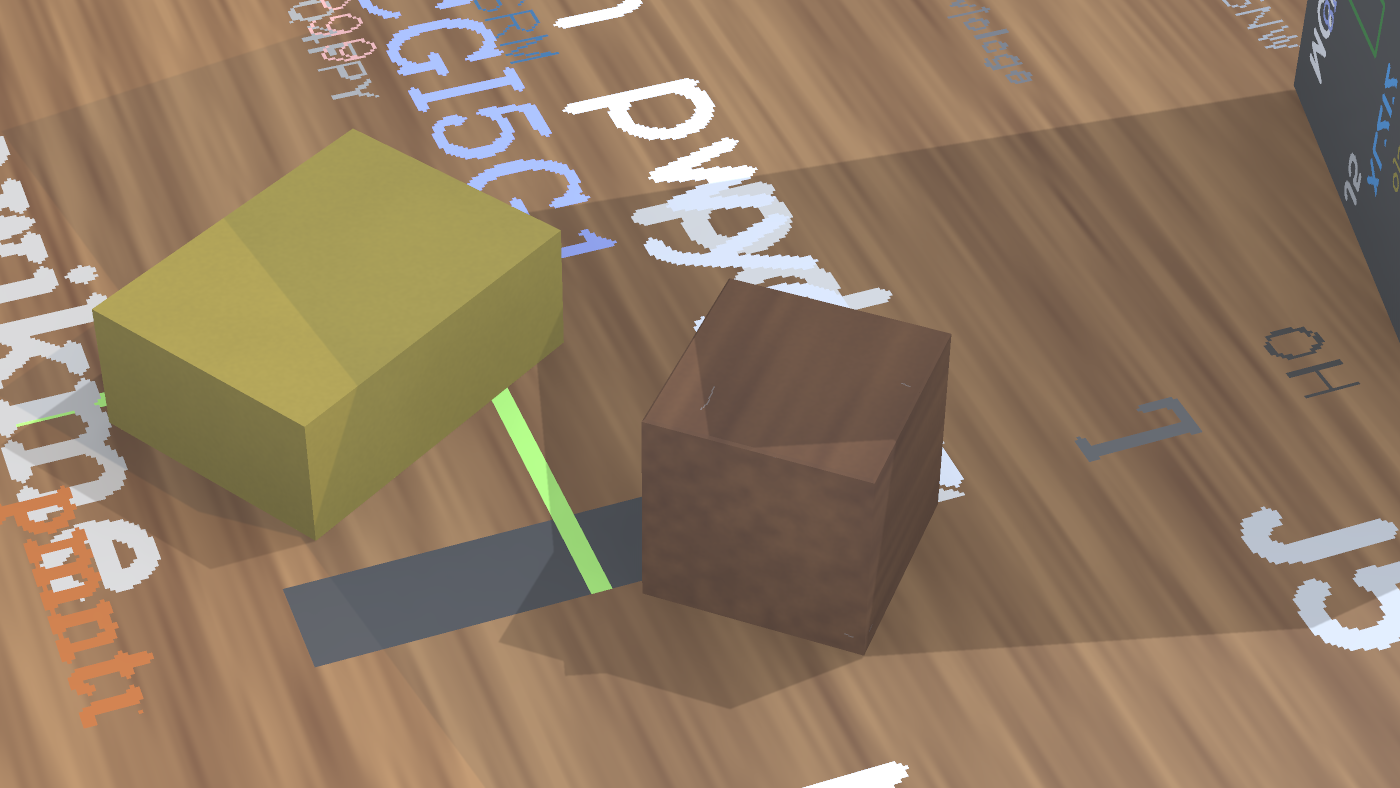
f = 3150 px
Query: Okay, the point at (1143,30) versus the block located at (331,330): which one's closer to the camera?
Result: the block located at (331,330)
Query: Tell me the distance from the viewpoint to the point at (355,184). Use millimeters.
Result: around 443 mm
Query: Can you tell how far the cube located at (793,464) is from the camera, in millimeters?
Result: around 386 mm
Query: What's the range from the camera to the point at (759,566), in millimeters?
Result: around 399 mm
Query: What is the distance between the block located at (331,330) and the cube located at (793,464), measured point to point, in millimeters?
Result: around 71 mm
